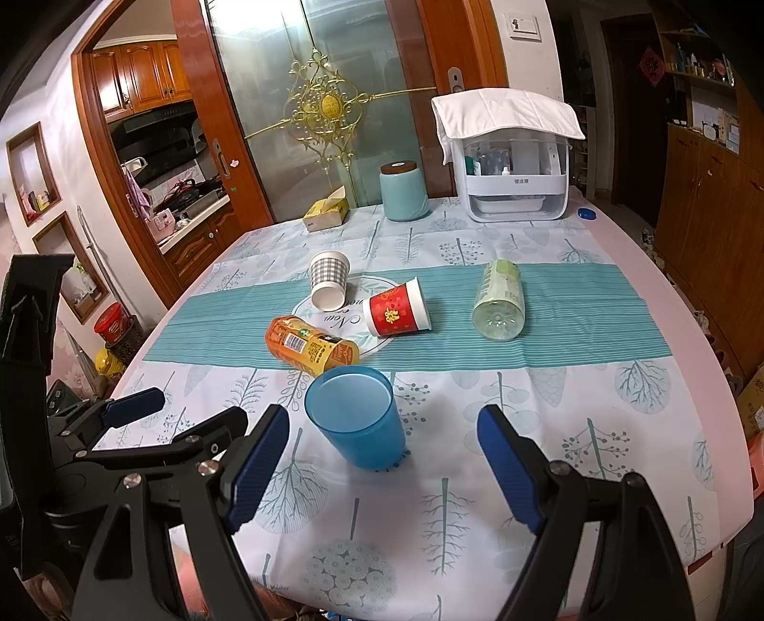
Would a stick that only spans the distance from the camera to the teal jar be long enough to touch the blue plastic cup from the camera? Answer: yes
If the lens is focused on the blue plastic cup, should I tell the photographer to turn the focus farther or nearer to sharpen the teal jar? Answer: farther
